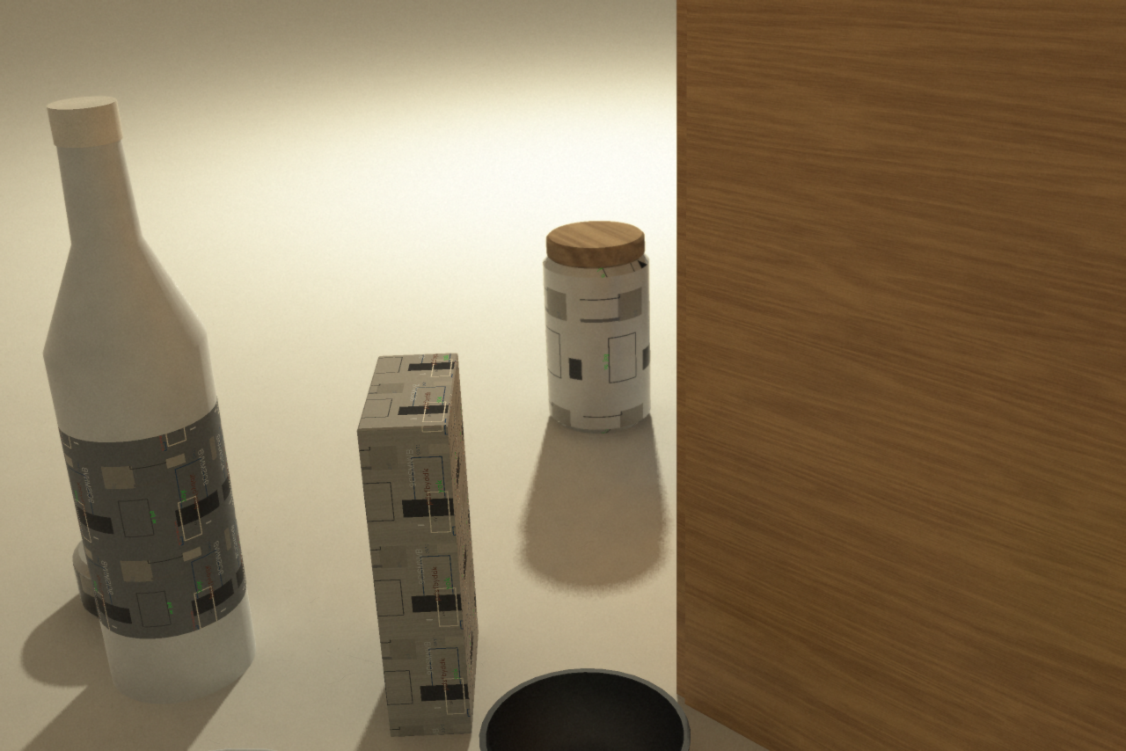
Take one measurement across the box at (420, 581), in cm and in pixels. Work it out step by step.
True span ≈ 18.6 cm
Edge pixels: (404, 355), (432, 735)
Span in the image = √((432 − 404)² + (735 − 355)²) = 381 px
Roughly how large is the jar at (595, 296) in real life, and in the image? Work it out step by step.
True span ≈ 15.3 cm
Edge pixels: (595, 221), (597, 432)
Span in the image = √((597 − 595)² + (432 − 221)²) = 211 px
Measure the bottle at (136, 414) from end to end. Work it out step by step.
True span ≈ 30.5 cm
Edge pixels: (83, 97), (184, 700)
Span in the image = √((184 − 83)² + (700 − 97)²) = 611 px
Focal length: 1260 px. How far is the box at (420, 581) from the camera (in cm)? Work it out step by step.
Distance from the camera = focal length × true span ÷ span in the image = 1260 × 18.6 ÷ 381 = 61.5 cm
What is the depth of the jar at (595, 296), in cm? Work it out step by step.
Distance from the camera = focal length × true span ÷ span in the image = 1260 × 15.3 ÷ 211 = 91.4 cm
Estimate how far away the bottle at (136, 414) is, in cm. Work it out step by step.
Distance from the camera = focal length × true span ÷ span in the image = 1260 × 30.5 ÷ 611 = 62.9 cm
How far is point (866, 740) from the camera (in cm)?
55.3
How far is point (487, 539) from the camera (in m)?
0.790
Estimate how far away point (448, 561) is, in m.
0.580
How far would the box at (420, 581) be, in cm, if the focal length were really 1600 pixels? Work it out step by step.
Distance from the camera = focal length × true span ÷ span in the image = 1600 × 18.6 ÷ 381 = 78.1 cm
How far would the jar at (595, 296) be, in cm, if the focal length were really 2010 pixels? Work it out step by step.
Distance from the camera = focal length × true span ÷ span in the image = 2010 × 15.3 ÷ 211 = 145.7 cm
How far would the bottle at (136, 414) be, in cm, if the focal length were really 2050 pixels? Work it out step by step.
Distance from the camera = focal length × true span ÷ span in the image = 2050 × 30.5 ÷ 611 = 102.3 cm
